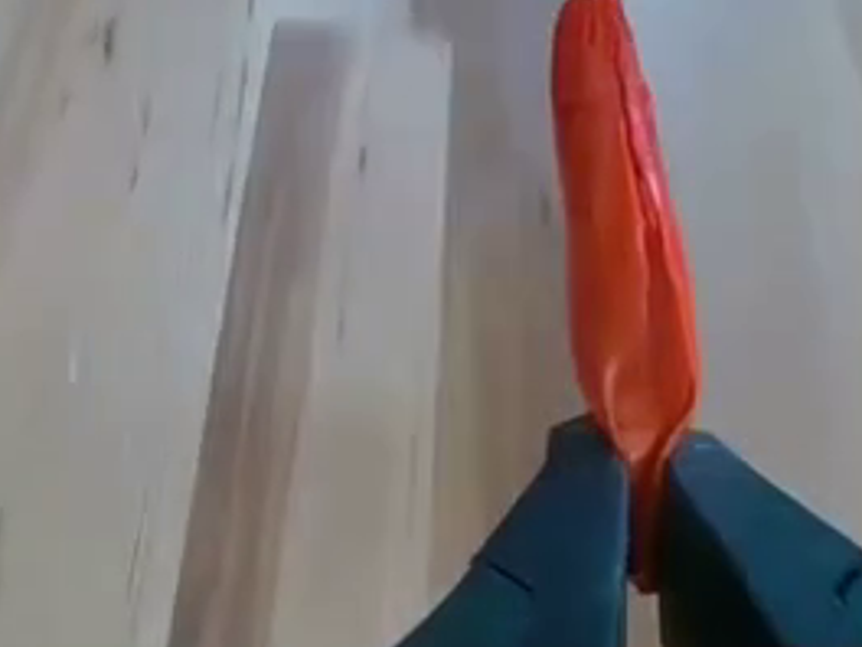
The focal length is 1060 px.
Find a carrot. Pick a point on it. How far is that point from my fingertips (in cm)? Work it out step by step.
Where the fingertips would meet: pixel (659, 477), depth ≈ 10.9 cm
Carrot: pixel (628, 276), depth ≈ 10.4 cm
Forward = object depth − fingertip depth = 10.4 − 10.9 = -0.5 cm
Right of the fingertips ≈ -0.3 cm
Down from the fingertips ≈ -2.0 cm
Distance = √(forward² + right² + down²) = √((-0.5)² + (-0.3)² + (-2.0)²) = 2.1 cm
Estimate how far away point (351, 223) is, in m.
0.232
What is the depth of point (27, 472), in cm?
19.2
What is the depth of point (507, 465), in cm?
20.8
